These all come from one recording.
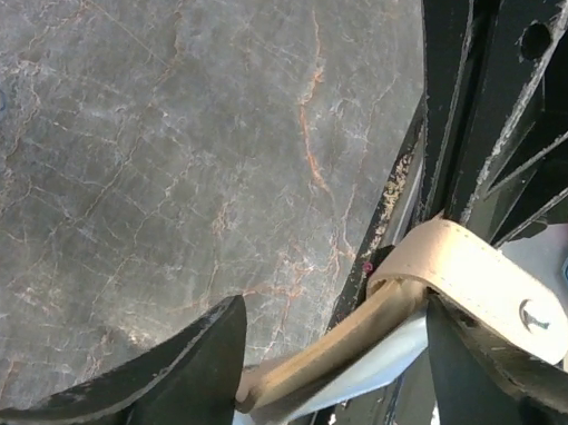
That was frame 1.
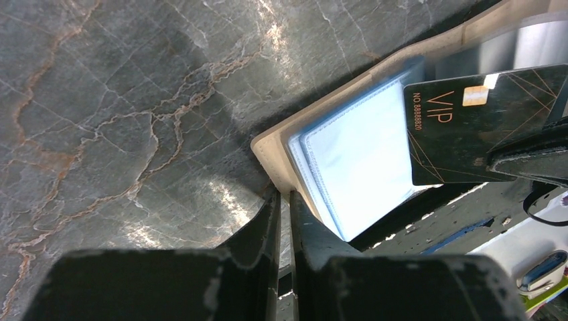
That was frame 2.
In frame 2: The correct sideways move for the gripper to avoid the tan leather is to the left.
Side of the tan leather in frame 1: right.
